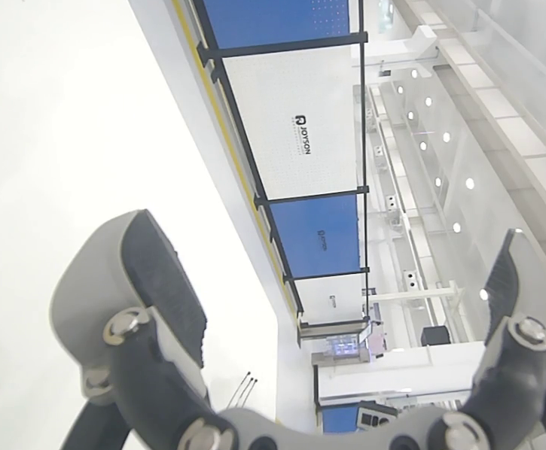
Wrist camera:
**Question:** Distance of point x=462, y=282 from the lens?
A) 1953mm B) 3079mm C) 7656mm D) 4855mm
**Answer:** D

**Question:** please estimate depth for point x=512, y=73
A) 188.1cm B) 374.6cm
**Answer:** B

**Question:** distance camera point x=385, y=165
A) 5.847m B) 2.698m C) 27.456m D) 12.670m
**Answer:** A

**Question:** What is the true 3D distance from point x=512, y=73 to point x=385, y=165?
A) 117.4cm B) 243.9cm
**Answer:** B

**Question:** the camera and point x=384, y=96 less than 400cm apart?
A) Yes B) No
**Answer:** B

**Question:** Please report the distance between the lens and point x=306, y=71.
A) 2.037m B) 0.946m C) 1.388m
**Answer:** A

